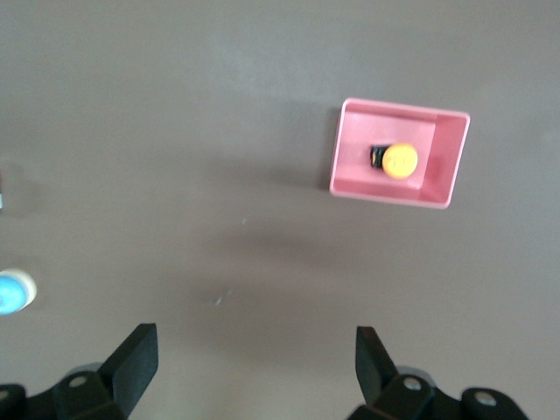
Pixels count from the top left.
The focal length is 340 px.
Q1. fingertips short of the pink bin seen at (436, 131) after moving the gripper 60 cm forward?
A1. nope

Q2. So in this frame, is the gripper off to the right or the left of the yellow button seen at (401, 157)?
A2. left

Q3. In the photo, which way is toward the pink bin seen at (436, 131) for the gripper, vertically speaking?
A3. up

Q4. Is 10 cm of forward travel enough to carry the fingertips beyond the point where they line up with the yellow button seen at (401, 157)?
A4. nope

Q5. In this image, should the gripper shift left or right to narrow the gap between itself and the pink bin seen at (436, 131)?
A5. right

